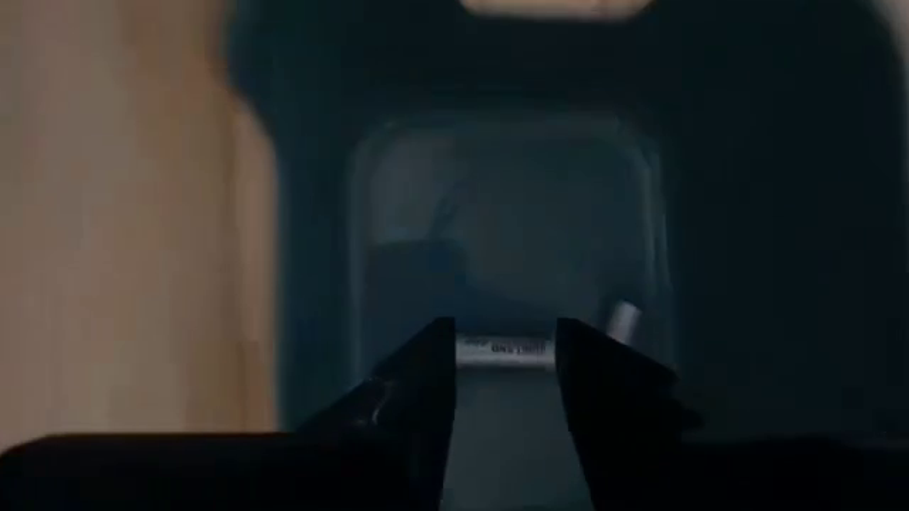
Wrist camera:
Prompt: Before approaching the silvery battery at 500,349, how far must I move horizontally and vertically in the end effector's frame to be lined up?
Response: right: 0.4 centimeters and down: 3.2 centimeters

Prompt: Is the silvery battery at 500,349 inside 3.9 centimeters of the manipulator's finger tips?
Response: no

